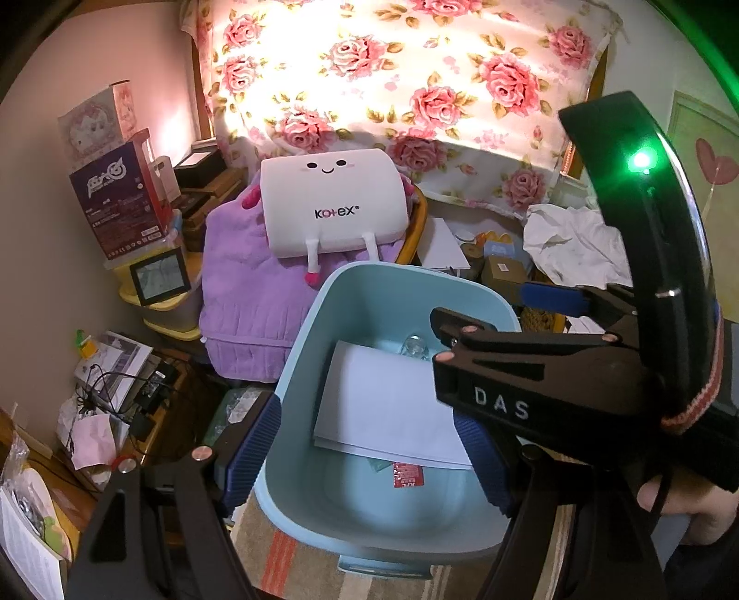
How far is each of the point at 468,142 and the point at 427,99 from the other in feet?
0.640

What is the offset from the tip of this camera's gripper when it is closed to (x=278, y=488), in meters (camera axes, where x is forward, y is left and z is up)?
(0.070, 0.072, -0.109)

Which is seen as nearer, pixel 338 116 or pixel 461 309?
pixel 461 309

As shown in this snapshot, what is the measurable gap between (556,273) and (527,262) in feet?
0.899

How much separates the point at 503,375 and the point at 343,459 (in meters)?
0.311

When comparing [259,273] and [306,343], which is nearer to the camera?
[306,343]

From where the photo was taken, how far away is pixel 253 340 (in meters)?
0.674

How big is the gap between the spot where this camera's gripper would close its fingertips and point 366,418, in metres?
0.223

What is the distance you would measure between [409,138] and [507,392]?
0.944m

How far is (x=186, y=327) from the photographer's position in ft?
2.491

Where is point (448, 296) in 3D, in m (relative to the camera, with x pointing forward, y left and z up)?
(0.386, -0.119, 0.031)

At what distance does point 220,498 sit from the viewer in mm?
64

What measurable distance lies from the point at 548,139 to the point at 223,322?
3.807 feet

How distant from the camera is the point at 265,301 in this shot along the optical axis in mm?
686

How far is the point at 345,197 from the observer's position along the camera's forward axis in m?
0.642

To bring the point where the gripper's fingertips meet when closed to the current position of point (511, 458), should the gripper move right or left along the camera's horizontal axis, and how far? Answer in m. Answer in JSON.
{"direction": "right", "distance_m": 0.047}

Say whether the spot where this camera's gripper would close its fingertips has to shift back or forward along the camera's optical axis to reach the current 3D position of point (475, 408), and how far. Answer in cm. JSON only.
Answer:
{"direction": "back", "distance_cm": 4.7}

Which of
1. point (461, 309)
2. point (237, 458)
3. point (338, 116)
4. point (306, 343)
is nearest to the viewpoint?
point (237, 458)

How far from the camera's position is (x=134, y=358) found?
23.24 inches

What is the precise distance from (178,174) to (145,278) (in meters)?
0.480

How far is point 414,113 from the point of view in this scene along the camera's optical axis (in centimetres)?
71.6

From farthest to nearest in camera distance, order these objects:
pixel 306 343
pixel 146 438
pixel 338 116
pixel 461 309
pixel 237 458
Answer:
pixel 338 116 → pixel 146 438 → pixel 461 309 → pixel 306 343 → pixel 237 458

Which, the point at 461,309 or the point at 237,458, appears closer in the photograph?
the point at 237,458

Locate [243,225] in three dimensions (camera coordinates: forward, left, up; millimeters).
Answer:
(710, 335, 260)

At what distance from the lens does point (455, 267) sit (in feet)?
2.521

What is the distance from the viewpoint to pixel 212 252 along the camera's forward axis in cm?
73.1

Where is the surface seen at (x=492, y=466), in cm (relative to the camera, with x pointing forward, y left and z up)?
(7.8, -4.2, -4.9)
